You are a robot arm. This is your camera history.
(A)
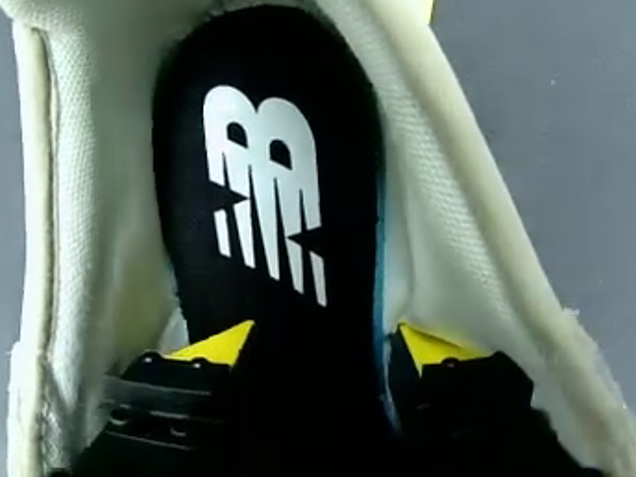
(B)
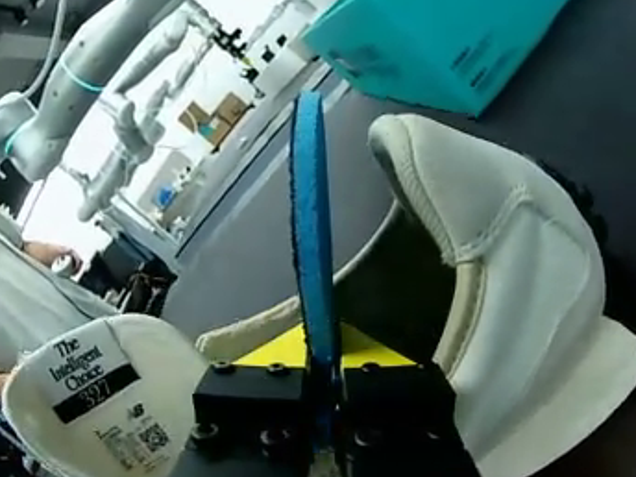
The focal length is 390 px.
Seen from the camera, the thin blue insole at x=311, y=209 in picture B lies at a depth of 8.5 cm.
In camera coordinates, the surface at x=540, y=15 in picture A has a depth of 10.5 cm.
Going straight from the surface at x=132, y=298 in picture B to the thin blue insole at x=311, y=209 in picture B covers 212.1 cm.
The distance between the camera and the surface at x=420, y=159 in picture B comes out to 9.5 cm.
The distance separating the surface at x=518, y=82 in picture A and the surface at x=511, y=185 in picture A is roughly 3.6 cm.
